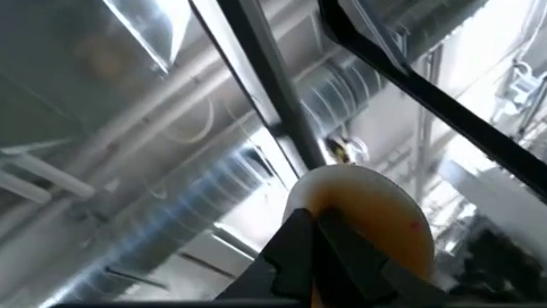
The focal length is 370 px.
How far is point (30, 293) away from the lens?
2700 mm

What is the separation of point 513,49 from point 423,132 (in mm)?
1570

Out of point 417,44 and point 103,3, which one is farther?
point 417,44

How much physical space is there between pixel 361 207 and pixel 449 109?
27.03 inches

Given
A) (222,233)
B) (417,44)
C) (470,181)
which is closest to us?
(417,44)

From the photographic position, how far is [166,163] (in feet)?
9.199

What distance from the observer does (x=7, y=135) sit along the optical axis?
5.047 feet

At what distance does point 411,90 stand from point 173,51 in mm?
1248

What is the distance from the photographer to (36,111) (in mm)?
1567

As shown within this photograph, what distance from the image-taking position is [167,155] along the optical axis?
2758 millimetres

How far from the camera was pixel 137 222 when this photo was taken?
277.9 centimetres

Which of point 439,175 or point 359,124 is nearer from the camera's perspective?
point 359,124

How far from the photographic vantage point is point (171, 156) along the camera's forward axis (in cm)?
280.0

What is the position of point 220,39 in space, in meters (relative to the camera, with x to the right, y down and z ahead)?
(-0.202, -0.440, 1.432)

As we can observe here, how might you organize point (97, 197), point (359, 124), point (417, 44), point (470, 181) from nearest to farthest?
point (97, 197) → point (417, 44) → point (359, 124) → point (470, 181)

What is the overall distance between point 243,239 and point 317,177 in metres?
3.784

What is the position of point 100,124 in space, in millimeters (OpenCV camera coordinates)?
(-855, -145, 1842)

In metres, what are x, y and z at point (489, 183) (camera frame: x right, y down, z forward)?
(2.574, 0.351, 4.260)

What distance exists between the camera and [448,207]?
4.661 meters

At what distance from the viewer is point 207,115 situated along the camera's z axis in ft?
8.950

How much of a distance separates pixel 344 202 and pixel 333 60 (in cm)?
320.5

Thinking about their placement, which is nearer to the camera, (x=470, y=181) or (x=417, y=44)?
(x=417, y=44)

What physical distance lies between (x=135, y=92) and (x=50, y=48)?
0.480 meters
